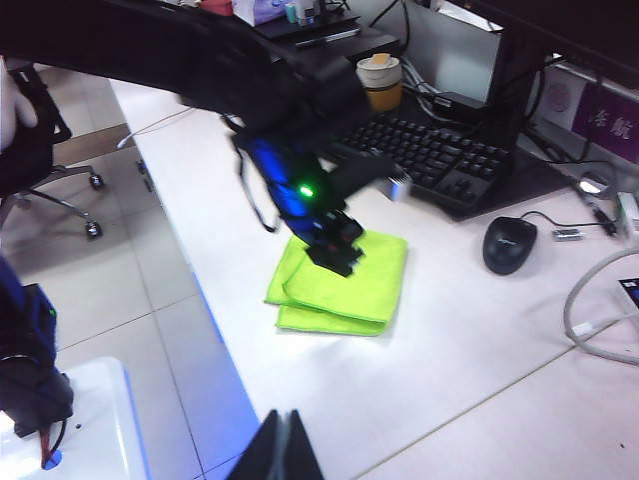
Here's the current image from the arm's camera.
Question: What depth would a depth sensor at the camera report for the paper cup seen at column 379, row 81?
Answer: The paper cup seen at column 379, row 81 sits about 82.4 centimeters away.

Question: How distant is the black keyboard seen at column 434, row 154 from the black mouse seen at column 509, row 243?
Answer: Looks like 21.1 centimeters.

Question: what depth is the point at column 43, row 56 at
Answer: 28.8 centimeters or so.

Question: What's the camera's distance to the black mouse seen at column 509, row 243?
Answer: Looks like 59.1 centimeters.

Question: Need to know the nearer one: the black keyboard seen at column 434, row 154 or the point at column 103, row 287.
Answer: The black keyboard seen at column 434, row 154, by the look of it.

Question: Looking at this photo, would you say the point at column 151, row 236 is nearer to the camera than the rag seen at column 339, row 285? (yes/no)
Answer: No.

